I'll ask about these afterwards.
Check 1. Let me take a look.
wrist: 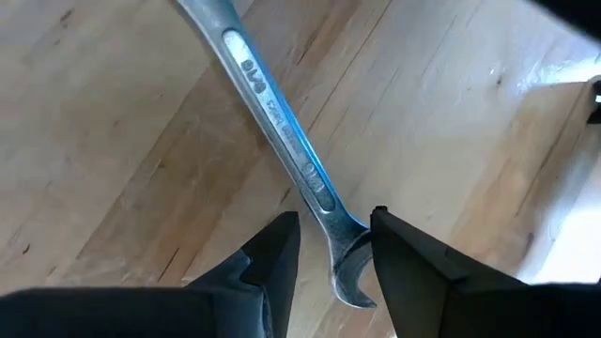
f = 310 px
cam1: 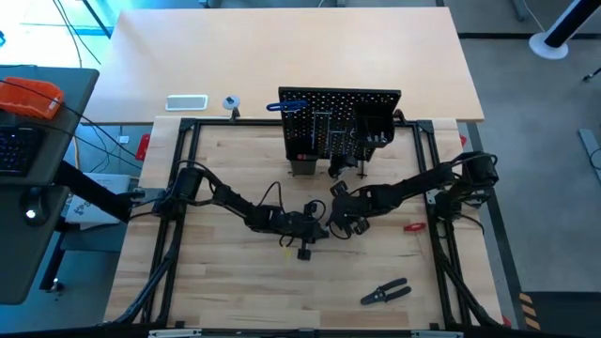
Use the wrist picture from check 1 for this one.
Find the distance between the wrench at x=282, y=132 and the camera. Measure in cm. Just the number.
9.0
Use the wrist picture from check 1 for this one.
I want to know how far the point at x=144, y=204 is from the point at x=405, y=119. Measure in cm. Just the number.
8.9
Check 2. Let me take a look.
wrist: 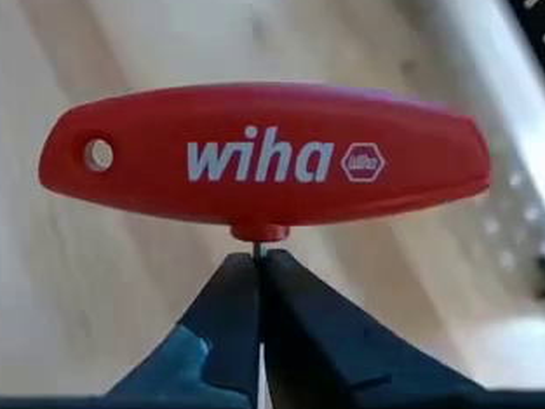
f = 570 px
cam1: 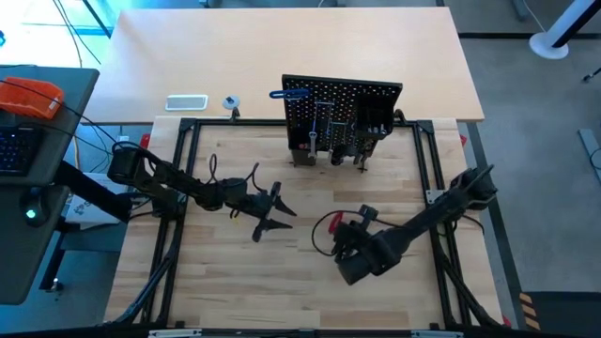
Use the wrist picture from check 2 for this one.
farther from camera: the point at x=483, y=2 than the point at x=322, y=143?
yes
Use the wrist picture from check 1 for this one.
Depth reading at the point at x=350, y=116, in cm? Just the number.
10.1
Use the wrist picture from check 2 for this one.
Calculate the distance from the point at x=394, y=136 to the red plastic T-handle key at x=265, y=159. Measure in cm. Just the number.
2.1
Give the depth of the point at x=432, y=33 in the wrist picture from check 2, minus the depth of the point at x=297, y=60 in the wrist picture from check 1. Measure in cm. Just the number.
27.1
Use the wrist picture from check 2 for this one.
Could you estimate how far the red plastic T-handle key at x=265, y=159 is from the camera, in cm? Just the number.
9.1
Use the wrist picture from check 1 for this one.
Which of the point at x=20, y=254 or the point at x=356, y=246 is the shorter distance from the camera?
point at x=20, y=254
